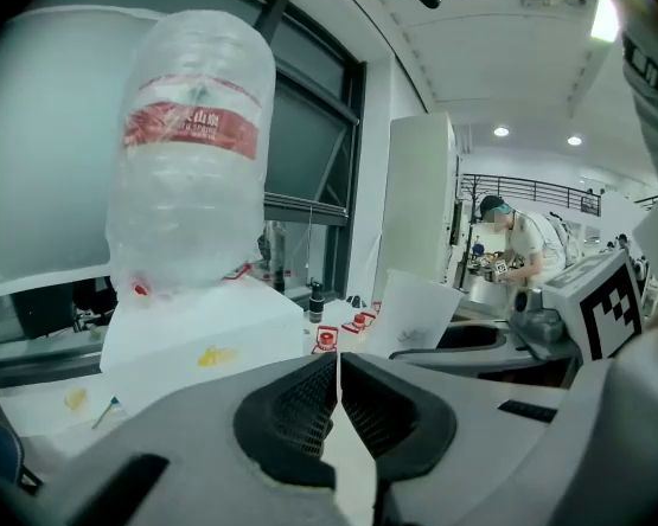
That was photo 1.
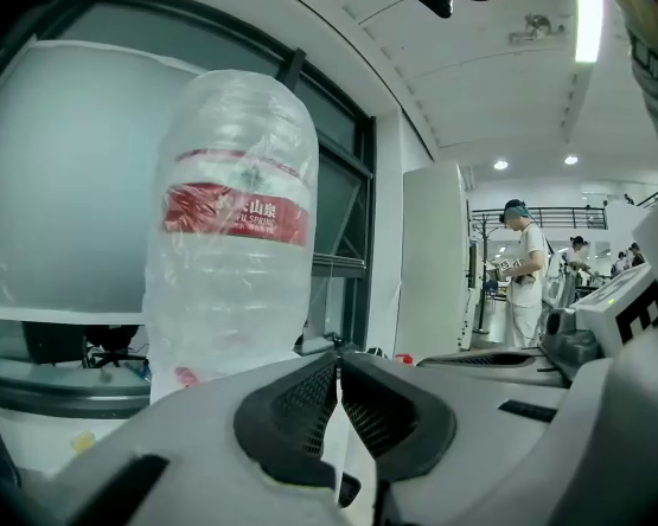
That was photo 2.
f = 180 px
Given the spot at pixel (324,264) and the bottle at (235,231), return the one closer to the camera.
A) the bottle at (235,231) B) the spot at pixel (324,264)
A) the bottle at (235,231)

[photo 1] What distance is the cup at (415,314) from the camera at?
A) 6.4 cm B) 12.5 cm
B) 12.5 cm

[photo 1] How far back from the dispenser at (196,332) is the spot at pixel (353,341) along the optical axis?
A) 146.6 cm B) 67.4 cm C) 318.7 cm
B) 67.4 cm

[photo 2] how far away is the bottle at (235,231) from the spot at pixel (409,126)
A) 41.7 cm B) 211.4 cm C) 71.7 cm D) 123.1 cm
B) 211.4 cm

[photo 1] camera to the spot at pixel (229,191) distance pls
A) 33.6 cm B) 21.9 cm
B) 21.9 cm

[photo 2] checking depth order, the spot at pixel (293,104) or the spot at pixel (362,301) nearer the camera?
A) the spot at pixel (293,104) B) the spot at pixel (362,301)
A) the spot at pixel (293,104)

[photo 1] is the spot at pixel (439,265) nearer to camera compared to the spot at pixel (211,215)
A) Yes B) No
B) No

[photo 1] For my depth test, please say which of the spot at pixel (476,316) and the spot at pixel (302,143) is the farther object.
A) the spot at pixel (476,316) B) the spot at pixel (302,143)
A) the spot at pixel (476,316)

